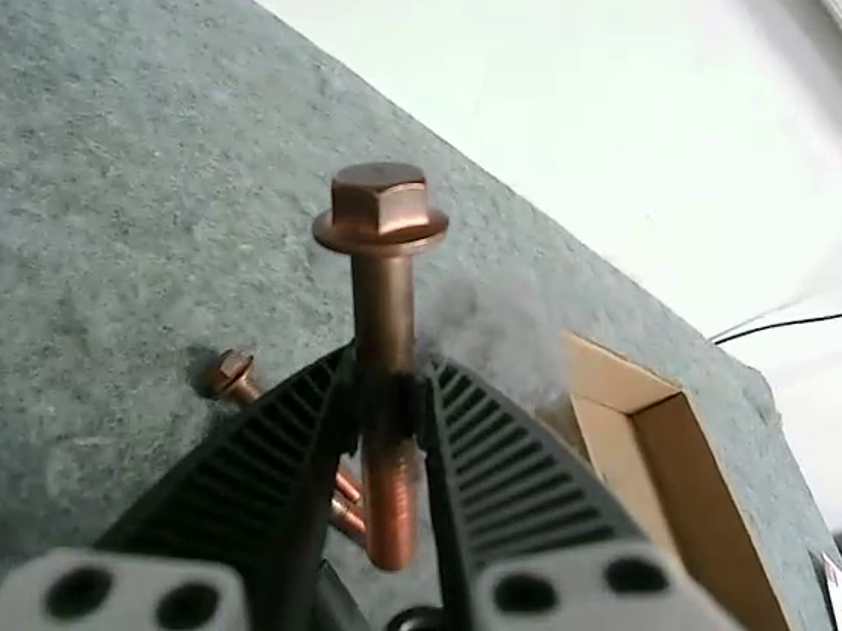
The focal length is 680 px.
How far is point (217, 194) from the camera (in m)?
0.294
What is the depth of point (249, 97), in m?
0.358
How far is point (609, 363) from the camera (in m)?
0.396
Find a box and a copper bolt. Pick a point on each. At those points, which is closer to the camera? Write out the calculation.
Box: pixel (632, 422), depth ≈ 45.5 cm
Copper bolt: pixel (379, 221), depth ≈ 11.0 cm
Compare the depths: 11.0 < 45.5
Closer: copper bolt
